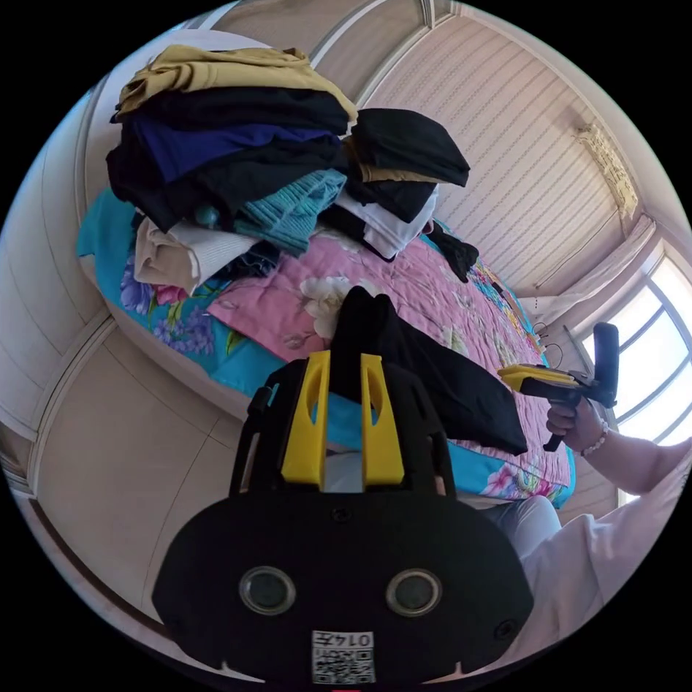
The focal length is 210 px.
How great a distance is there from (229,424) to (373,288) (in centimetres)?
72.9

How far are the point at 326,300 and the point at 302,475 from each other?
30.6cm

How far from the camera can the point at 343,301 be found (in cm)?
34.5

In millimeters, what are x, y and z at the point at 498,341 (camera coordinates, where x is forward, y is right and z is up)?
(765, 678, 24)

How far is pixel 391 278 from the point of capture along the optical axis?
1.663 ft

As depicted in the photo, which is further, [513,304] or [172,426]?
[513,304]

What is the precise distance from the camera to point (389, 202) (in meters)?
0.406

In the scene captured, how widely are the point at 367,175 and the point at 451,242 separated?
966mm

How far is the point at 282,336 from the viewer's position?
0.946ft

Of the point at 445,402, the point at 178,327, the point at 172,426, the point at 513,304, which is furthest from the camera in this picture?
the point at 513,304

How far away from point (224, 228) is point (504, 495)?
0.938 m

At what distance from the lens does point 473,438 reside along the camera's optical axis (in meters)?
0.360

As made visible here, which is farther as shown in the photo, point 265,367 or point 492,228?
point 492,228

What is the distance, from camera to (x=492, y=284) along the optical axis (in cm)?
135.1

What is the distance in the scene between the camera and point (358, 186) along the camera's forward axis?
382mm

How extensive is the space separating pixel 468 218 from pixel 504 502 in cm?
241.1

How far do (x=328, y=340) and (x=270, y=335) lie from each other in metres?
0.086

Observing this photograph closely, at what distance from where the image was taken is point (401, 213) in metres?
0.417

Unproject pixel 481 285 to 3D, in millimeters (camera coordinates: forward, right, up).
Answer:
(1143, 881, 402)

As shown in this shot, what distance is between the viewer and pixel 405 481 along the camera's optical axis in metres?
0.059

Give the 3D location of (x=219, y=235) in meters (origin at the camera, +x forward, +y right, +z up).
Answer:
(0.219, -0.166, 0.146)

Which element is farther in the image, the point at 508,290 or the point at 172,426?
the point at 508,290

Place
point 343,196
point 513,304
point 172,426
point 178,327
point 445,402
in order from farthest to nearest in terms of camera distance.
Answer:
point 513,304 → point 172,426 → point 343,196 → point 445,402 → point 178,327
